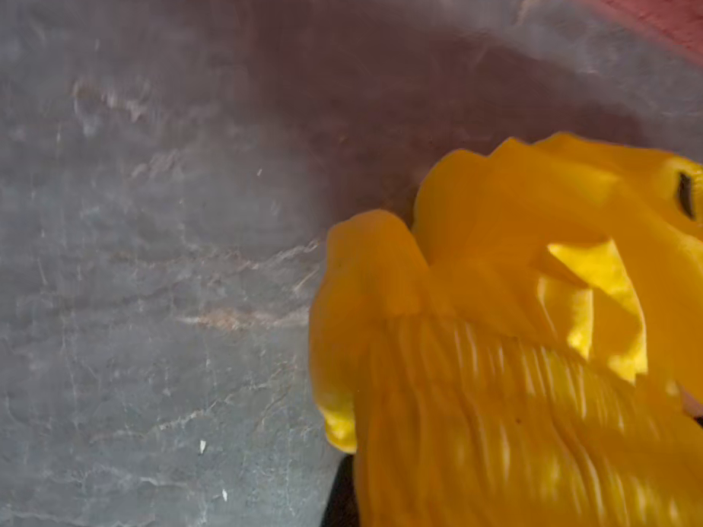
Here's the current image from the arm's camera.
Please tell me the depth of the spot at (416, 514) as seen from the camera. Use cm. Looks like 9.1 centimeters.
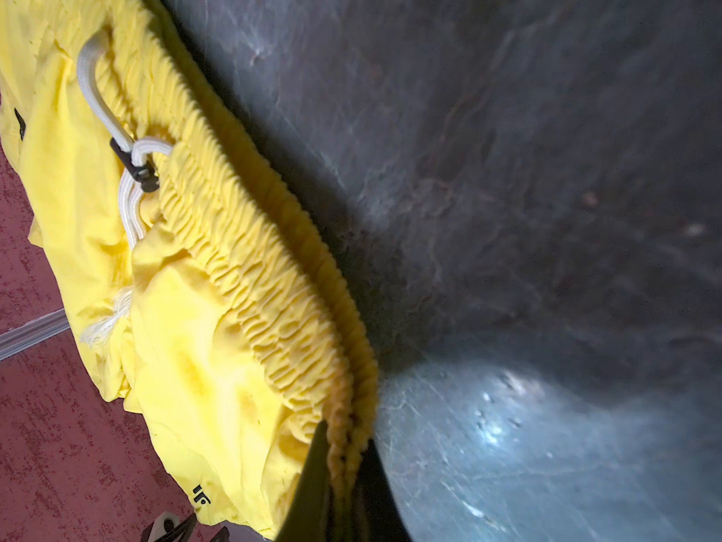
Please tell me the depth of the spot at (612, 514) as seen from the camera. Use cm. Looks like 8.1 centimeters.
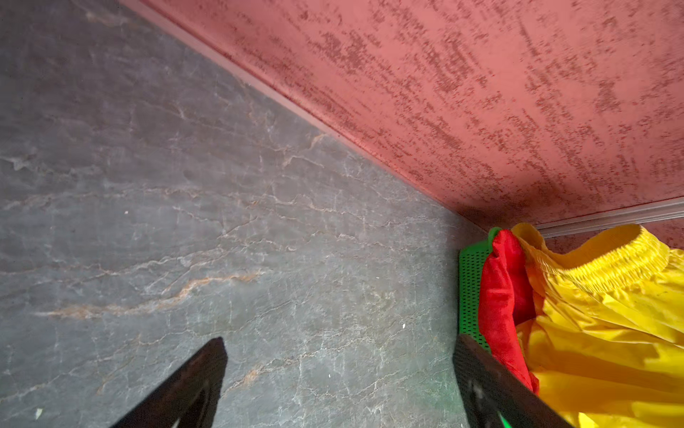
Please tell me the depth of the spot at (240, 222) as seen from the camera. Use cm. Looks like 29.8 centimeters.
